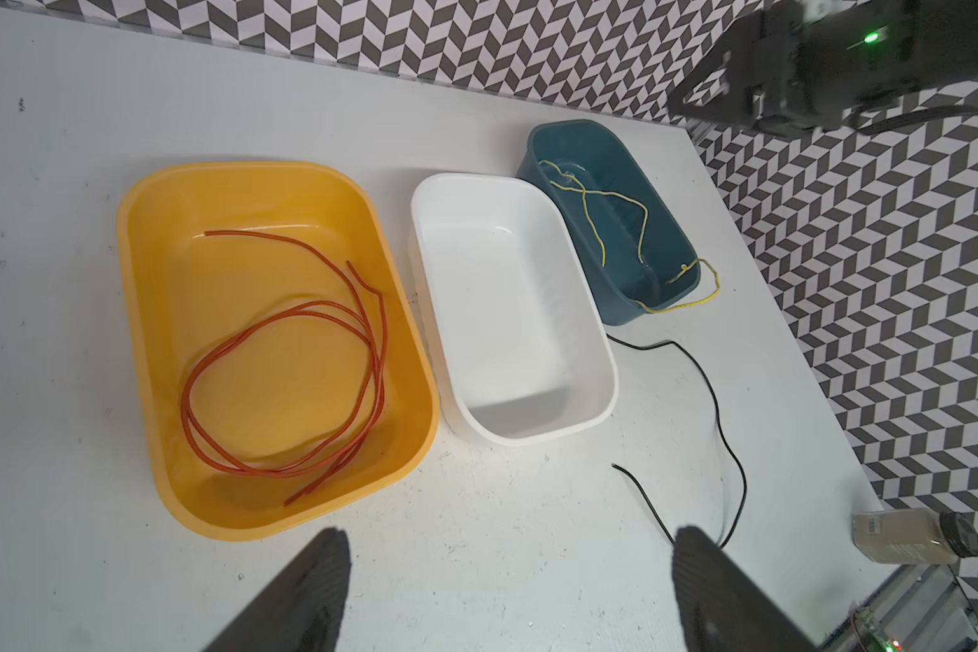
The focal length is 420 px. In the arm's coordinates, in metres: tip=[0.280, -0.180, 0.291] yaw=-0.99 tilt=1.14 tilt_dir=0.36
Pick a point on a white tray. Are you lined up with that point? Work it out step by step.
White tray: at (604, 365)
Spot straight below the gripper: (331, 608)
Offset right in the picture ≈ 0.215 m
Offset up in the picture ≈ 0.189 m
Picture right, in the arm's axes = (cos(yaw), sin(yaw)) = (cos(-0.99), sin(-0.99)) = (0.549, -0.836)
Picture up, in the arm's axes = (-sin(yaw), cos(yaw)) = (0.836, 0.549)
Move = offset right · picture right + offset up · picture up = 0.215 · (0.549, -0.836) + 0.189 · (0.836, 0.549) = (0.276, -0.076) m
Goal = tip + move = (0.280, -0.180) + (0.276, -0.076) = (0.556, -0.256) m
Distance to move = √(0.276² + (-0.076)²) = 0.286 m
Lined up (within 0.02 m)? 0.286 ≥ 0.02, so no
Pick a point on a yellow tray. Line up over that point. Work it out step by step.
Yellow tray: at (135, 286)
Spot straight below the gripper: (331, 608)
Offset right in the picture ≈ -0.161 m
Offset up in the picture ≈ 0.154 m
Picture right, in the arm's axes = (cos(yaw), sin(yaw)) = (cos(-0.99), sin(-0.99)) = (0.549, -0.836)
Picture up, in the arm's axes = (-sin(yaw), cos(yaw)) = (0.836, 0.549)
Move = offset right · picture right + offset up · picture up = -0.161 · (0.549, -0.836) + 0.154 · (0.836, 0.549) = (0.040, 0.219) m
Goal = tip + move = (0.280, -0.180) + (0.040, 0.219) = (0.320, 0.039) m
Distance to move = √(0.040² + 0.219²) = 0.223 m
Already lined up (within 0.02 m)? 0.223 ≥ 0.02, so no
